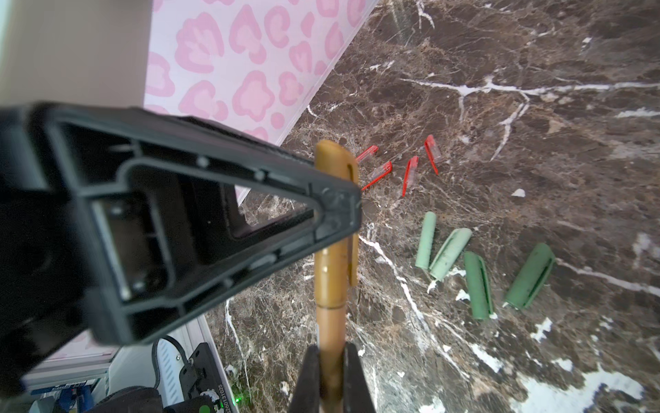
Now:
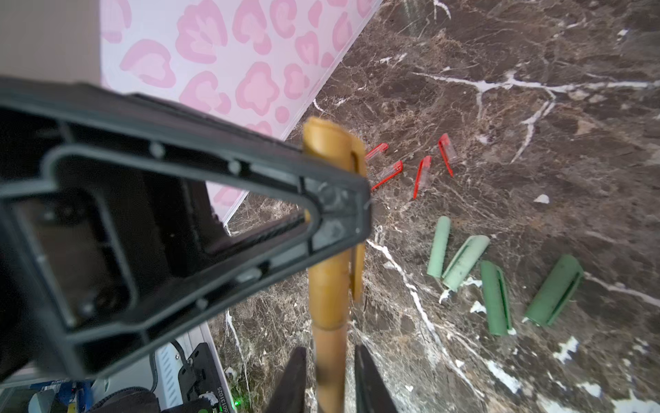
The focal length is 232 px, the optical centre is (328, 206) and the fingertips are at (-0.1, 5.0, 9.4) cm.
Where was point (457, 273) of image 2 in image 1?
[442, 264]
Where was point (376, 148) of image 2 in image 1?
[367, 150]
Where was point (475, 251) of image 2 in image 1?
[459, 243]
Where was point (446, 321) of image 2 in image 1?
[433, 309]
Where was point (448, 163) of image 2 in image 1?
[433, 162]
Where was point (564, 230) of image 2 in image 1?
[539, 220]
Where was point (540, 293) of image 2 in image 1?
[518, 279]
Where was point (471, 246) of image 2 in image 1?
[455, 239]
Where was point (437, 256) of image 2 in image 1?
[424, 249]
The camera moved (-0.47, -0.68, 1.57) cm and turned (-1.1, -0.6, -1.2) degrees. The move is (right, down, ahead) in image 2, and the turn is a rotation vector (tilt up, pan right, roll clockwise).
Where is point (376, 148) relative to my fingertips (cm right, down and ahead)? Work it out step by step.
Match in image 1: (367, 150)
Lens distortion: small
Without the rotation = (367, 150) rotated by (1.1, 0.6, 1.2) degrees = (371, 146)
Parallax in x = 371 - 376 = -5 px, too small to triangulate
Estimated depth ~ 31.9 cm
Right of the camera ~ 6.7 cm
Down from the camera ~ -7.5 cm
Offset = (right, down, depth) - fingertips = (6.7, -7.5, 31.9) - (-0.1, 5.0, 9.4) = (6.8, -12.5, 22.5) cm
Is that point where the fingertips would close? no
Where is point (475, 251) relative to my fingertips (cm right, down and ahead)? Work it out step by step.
Match in image 1: (459, 243)
Lens distortion: small
Without the rotation = (459, 243) rotated by (1.1, 0.6, 1.2) degrees = (461, 241)
Parallax in x = 461 - 475 = -14 px
Pixels from centre = 461 - 328 = 133 px
Depth = (focal length * move right - pixels from centre * move ahead) / parallax = (232 * (-0.47) - 133 * 1.57) / (-14) = (-109.04 - 208.81) / (-14) = -317.85 / (-14) = 22.7 cm
Right of the camera ~ 14.5 cm
Down from the camera ~ 4.1 cm
Offset = (right, down, depth) - fingertips = (14.5, 4.1, 22.7) - (-0.1, 5.0, 9.4) = (14.6, -0.9, 13.3) cm
Is that point where the fingertips would close? no
